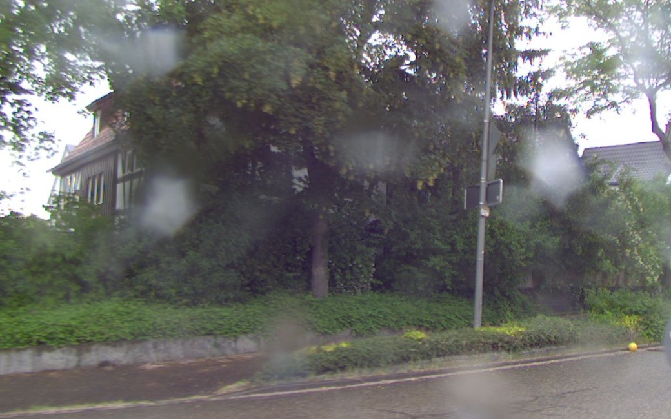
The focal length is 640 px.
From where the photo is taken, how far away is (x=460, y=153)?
48.7ft

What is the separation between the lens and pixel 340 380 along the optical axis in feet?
31.6

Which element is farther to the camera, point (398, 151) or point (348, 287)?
point (348, 287)

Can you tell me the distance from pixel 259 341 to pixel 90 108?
6.11 m

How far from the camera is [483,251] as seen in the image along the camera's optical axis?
1610 cm

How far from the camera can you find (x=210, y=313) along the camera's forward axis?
11.8m

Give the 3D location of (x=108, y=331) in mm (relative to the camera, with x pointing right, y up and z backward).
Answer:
(-3886, -2009, -10823)

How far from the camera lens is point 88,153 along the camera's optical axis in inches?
834

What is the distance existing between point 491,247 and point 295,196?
5.29 metres

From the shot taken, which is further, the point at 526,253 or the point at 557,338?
the point at 526,253

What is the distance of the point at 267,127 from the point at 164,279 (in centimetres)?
361

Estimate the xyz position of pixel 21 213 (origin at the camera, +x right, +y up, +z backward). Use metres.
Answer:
(-5.43, -0.07, -11.19)

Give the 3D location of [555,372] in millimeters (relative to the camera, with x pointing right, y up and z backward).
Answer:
(3598, -2553, -10108)

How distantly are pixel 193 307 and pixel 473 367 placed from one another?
17.2ft

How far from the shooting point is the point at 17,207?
12131 millimetres

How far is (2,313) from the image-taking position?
1037 centimetres

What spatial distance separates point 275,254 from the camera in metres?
14.3

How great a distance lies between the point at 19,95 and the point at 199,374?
5910 millimetres

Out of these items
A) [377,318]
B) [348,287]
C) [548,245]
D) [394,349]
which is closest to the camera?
[394,349]

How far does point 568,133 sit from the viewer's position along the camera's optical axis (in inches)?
764

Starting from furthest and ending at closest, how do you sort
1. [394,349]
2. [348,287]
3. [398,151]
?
[348,287] > [398,151] > [394,349]

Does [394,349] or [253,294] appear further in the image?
[253,294]

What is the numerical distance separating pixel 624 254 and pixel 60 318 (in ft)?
50.0
